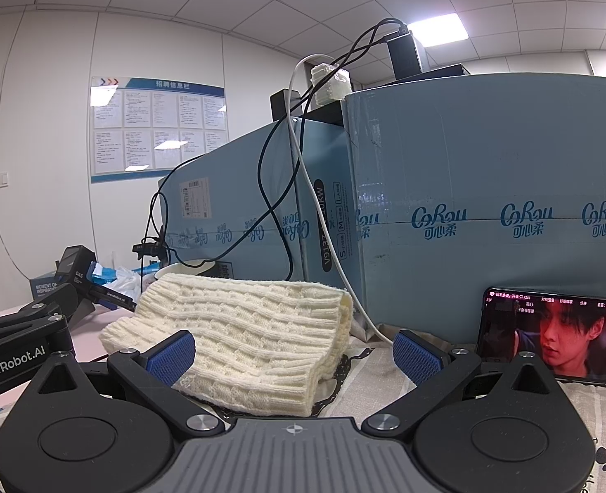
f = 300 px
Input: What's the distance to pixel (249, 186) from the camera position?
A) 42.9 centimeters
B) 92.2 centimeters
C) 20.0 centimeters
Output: A) 42.9 centimeters
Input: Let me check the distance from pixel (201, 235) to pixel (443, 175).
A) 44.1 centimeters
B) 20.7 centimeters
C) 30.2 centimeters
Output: A) 44.1 centimeters
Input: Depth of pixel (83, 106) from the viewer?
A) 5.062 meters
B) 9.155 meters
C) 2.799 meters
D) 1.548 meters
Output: D) 1.548 meters
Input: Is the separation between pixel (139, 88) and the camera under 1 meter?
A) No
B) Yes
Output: A) No
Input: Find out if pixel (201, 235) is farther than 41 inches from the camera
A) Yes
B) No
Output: B) No
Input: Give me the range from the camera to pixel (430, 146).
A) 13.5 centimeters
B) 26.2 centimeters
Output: B) 26.2 centimeters
